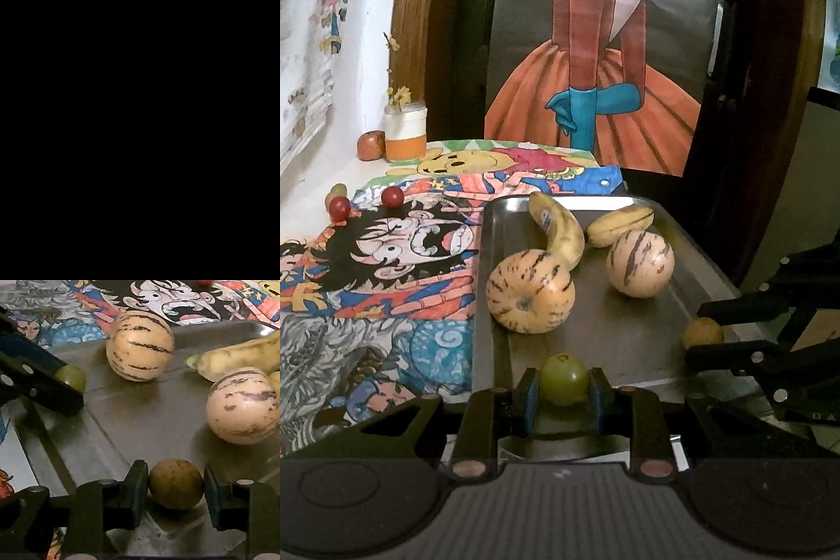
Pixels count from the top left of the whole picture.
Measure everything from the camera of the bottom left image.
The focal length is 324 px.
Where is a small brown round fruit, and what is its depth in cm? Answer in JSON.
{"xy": [176, 484], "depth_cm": 13.9}
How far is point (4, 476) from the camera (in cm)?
15.6
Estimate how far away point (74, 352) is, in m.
0.238
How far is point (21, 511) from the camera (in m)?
0.074
